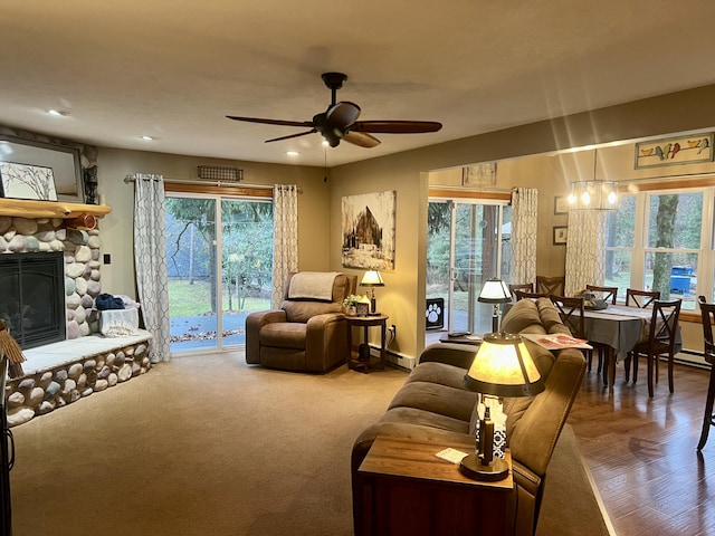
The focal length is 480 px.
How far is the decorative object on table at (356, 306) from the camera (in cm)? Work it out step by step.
Opposite edges: (342, 305), (370, 305)
True span ~ 32.7 cm
Span in pixels = 370 - 342 = 28 px
Distance = focal length * true span / span in pixels = 480 * 32.7 / 28 = 560.6 cm
